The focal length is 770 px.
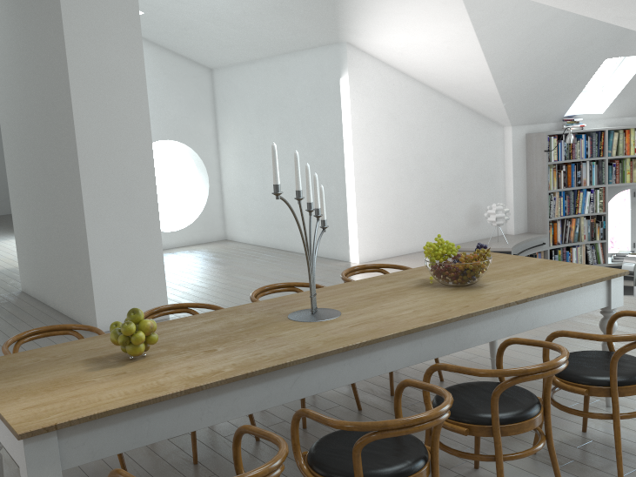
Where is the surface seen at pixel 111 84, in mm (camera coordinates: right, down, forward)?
(-1815, -1351, 6732)

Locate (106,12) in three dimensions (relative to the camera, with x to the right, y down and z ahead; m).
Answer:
(-1.84, -1.96, 6.65)

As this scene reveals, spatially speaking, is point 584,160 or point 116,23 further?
point 584,160

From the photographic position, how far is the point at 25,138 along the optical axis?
7.90 meters

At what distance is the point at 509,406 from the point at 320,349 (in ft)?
2.76

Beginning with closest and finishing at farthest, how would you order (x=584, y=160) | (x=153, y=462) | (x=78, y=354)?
(x=78, y=354)
(x=153, y=462)
(x=584, y=160)

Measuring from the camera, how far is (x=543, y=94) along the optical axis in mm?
9911

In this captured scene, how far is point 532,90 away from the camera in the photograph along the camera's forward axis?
968cm

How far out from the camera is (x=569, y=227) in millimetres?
10832

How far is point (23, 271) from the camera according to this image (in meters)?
8.81

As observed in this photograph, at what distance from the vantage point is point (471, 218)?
1041cm

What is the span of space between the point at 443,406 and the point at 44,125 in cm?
574

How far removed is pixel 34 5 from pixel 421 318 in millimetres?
5230

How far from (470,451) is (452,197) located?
21.2 ft

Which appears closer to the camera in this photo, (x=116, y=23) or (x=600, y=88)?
(x=116, y=23)

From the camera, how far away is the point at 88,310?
275 inches

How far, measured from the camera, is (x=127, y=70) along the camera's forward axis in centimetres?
680

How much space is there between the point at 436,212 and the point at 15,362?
7.36 m

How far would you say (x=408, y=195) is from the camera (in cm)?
973

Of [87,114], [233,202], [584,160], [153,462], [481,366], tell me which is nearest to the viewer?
[153,462]

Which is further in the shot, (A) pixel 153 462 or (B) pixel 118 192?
(B) pixel 118 192

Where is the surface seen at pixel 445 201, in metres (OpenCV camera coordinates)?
(1.64, -0.48, 10.11)

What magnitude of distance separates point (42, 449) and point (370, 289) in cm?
217
